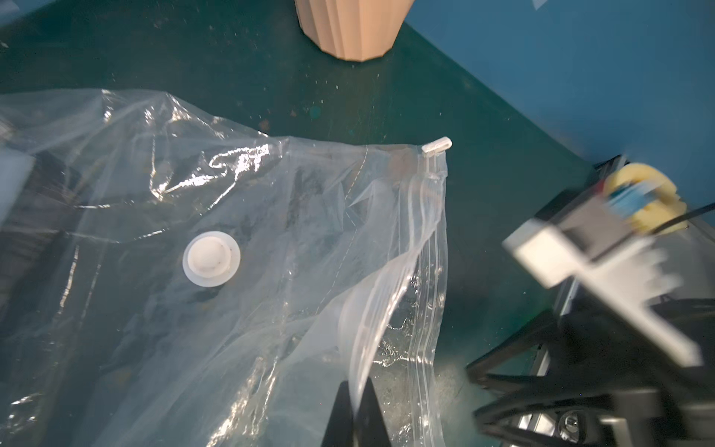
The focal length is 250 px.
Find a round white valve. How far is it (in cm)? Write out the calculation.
Location: (211, 256)
Endpoints: (211, 231), (211, 287)
Size in the image = 287 - 231 = 56 px
Real size ~ 5.3 cm
Distance = focal length * real size / size in the image = 250 * 5.3 / 56 = 23.7 cm
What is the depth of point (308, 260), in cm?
26.8
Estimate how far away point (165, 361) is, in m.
0.223
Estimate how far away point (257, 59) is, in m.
0.325
